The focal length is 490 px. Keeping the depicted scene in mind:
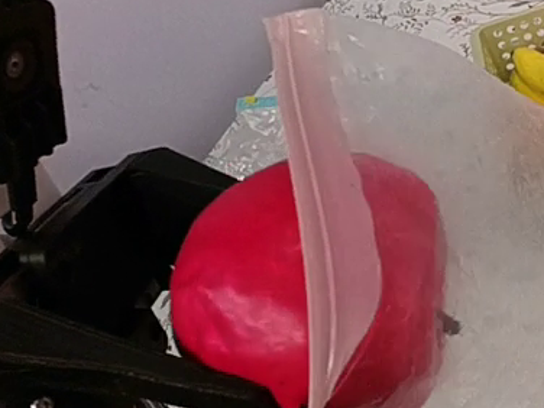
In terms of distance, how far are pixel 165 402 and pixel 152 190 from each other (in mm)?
90

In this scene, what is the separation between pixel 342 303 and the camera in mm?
95

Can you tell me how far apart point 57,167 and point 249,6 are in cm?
42.3

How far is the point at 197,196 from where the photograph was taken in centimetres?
17.3

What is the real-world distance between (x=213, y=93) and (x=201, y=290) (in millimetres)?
743

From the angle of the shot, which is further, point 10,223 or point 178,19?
point 178,19

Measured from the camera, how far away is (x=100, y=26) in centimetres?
67.0

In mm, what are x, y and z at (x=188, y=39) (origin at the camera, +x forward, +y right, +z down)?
(764, -137, -265)

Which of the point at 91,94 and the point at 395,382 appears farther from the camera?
the point at 91,94

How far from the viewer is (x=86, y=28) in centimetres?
65.6

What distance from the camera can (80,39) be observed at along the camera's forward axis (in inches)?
25.83

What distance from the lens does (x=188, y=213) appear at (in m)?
0.178

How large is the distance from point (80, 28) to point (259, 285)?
67.2 cm

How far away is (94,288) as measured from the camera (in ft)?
0.524

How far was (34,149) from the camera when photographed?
13.2 centimetres

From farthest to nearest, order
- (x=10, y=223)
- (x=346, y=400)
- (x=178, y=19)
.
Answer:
(x=178, y=19) > (x=10, y=223) > (x=346, y=400)

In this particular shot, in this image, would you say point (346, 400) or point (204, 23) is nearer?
point (346, 400)

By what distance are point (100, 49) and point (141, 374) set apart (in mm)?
673

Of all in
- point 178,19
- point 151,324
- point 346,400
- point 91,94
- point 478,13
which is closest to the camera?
point 346,400

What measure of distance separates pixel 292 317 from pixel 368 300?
0.052 feet

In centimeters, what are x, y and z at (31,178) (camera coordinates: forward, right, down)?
(14.3, -7.6, -0.7)

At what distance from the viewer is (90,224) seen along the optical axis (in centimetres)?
15.9

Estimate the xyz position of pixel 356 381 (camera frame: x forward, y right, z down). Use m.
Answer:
(0.096, 0.017, 0.037)
